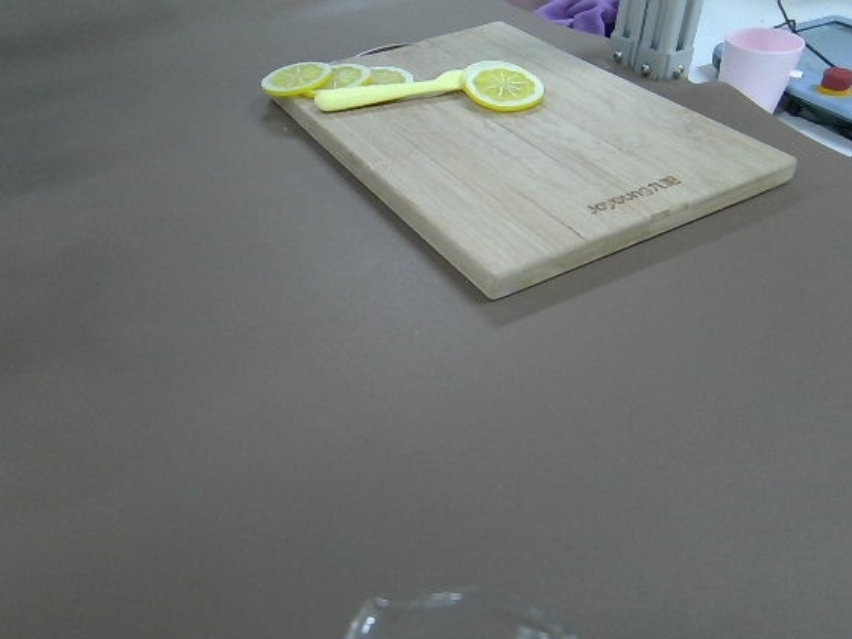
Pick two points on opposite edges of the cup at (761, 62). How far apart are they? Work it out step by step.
True size: about 7.1 cm
Edges: (725, 44), (789, 76)
Size in pixels = sqrt((789 - 725)^2 + (76 - 44)^2) = 72 px
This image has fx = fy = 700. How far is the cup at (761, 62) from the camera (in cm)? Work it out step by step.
Distance from the camera = focal length * true size / size in pixels = 700 * 7.1 / 72 = 69.0 cm
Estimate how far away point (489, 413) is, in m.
0.324
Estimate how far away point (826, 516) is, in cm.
27.7
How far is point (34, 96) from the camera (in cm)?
61.5
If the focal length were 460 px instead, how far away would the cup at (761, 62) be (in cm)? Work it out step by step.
Distance from the camera = focal length * true size / size in pixels = 460 * 7.1 / 72 = 45.4 cm
